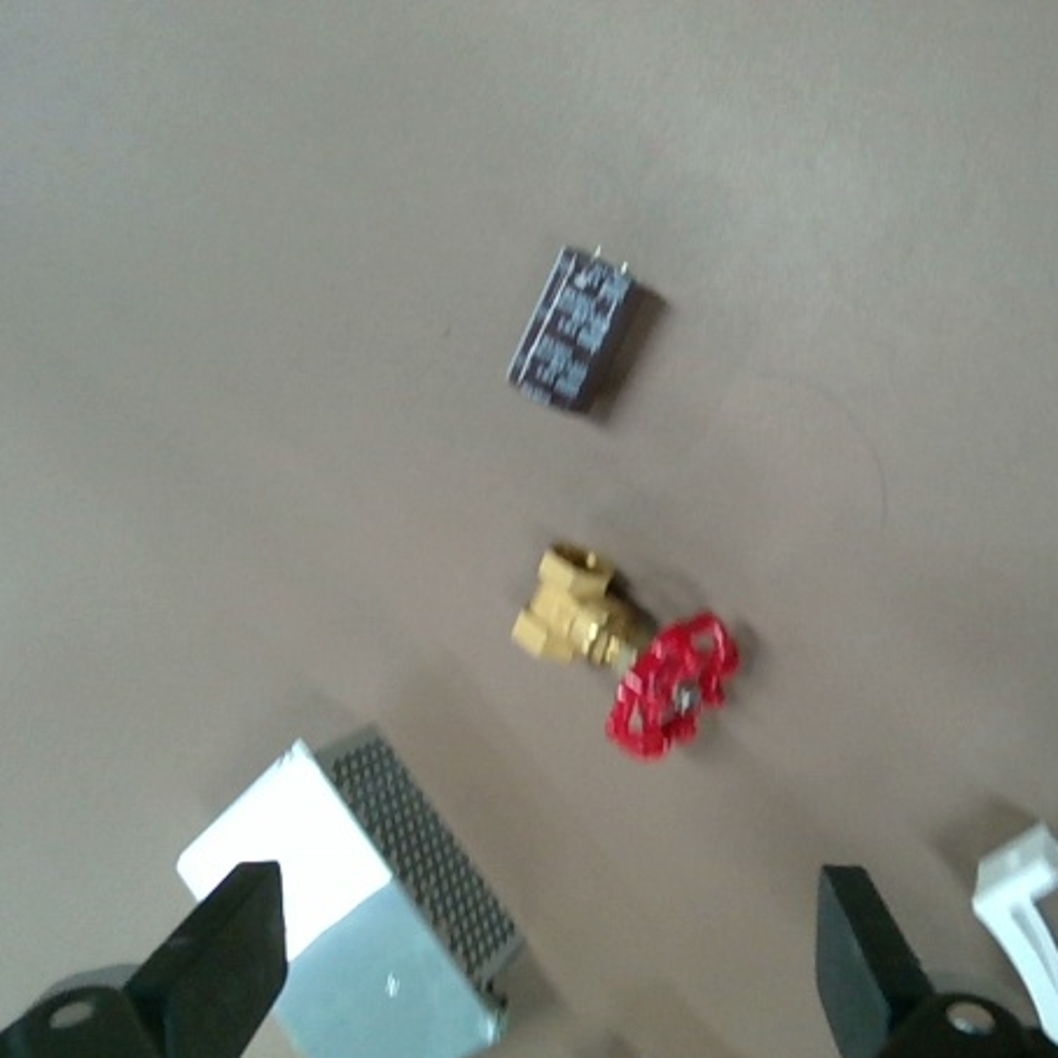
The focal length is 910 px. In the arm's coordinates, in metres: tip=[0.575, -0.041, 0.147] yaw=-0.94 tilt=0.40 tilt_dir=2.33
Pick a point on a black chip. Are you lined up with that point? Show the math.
Black chip: pixel (573, 328)
Going straight down, the gripper lands at: (752, 696)
Offset right in the image ≈ -0.050 m
Offset up in the image ≈ 0.120 m
Image right, in the arm's axes = (cos(yaw), sin(yaw)) = (cos(-0.94), sin(-0.94)) = (0.590, -0.808)
Image up, in the arm's axes = (-sin(yaw), cos(yaw)) = (0.808, 0.590)
Move = offset right × image right + offset up × image up = -0.050 × (0.590, -0.808) + 0.120 × (0.808, 0.590) = (0.067, 0.111) m
Target = tip + move = (0.575, -0.041) + (0.067, 0.111) = (0.642, 0.070) m
Distance to move = √(0.067² + 0.111²) = 0.130 m
Lined up (within 0.02 m)? 0.130 ≥ 0.02, so no
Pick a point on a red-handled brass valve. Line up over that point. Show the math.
Red-handled brass valve: pixel (636, 657)
Going straight down, the gripper lands at: (752, 696)
Offset right in the image ≈ -0.030 m
Offset up in the image ≈ 0.017 m
Image right, in the arm's axes = (cos(yaw), sin(yaw)) = (cos(-0.94), sin(-0.94)) = (0.590, -0.808)
Image up, in the arm's axes = (-sin(yaw), cos(yaw)) = (0.808, 0.590)
Move = offset right × image right + offset up × image up = -0.030 × (0.590, -0.808) + 0.017 × (0.808, 0.590) = (-0.004, 0.034) m
Target = tip + move = (0.575, -0.041) + (-0.004, 0.034) = (0.571, -0.007) m
Distance to move = √((-0.004)² + 0.034²) = 0.034 m
Lined up already (within 0.02 m)? 0.034 ≥ 0.02, so no
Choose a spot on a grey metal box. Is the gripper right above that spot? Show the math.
Grey metal box: pixel (379, 923)
Going straight down, the gripper lands at: (752, 696)
Offset right in the image ≈ -0.133 m
Offset up in the image ≈ -0.090 m
Image right, in the arm's axes = (cos(yaw), sin(yaw)) = (cos(-0.94), sin(-0.94)) = (0.590, -0.808)
Image up, in the arm's axes = (-sin(yaw), cos(yaw)) = (0.808, 0.590)
Move = offset right × image right + offset up × image up = -0.133 × (0.590, -0.808) + (-0.090) × (0.808, 0.590) = (-0.151, 0.054) m
Target = tip + move = (0.575, -0.041) + (-0.151, 0.054) = (0.424, 0.013) m
Distance to move = √((-0.151)² + 0.054²) = 0.160 m
Lined up (within 0.02 m)? 0.160 ≥ 0.02, so no
